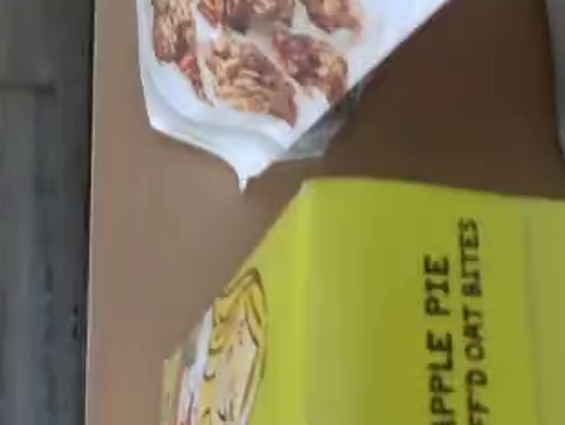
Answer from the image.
i need the depth for the green box seen at x=405, y=420
A) 0.085 metres B) 0.160 metres
B
the tan board seen at x=133, y=234 or the spot at pixel x=208, y=422 nearer to camera
A) the tan board seen at x=133, y=234 B) the spot at pixel x=208, y=422
B
Is the spot at pixel x=24, y=108 less than 0.7 metres from the camera?
A) Yes B) No
B
